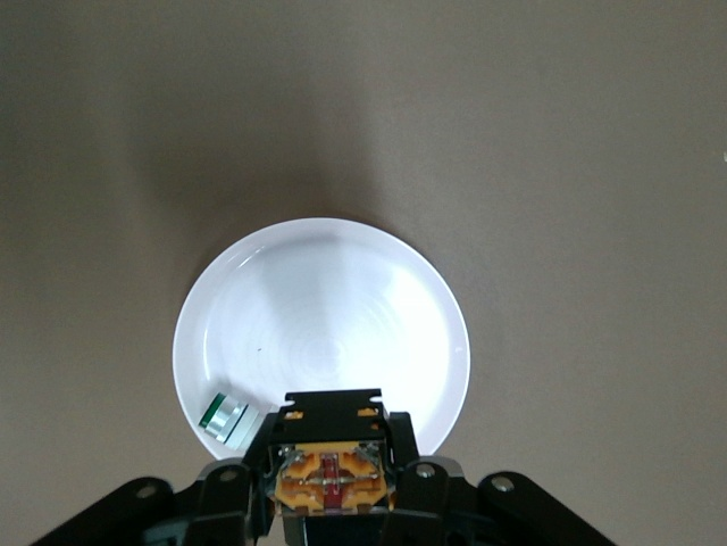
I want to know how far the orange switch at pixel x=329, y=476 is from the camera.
0.123 m
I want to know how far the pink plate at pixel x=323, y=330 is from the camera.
0.284 m
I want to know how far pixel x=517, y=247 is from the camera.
0.281 m
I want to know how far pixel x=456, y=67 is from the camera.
0.261 m
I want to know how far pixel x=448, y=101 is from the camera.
0.265 m
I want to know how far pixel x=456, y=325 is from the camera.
0.277 m
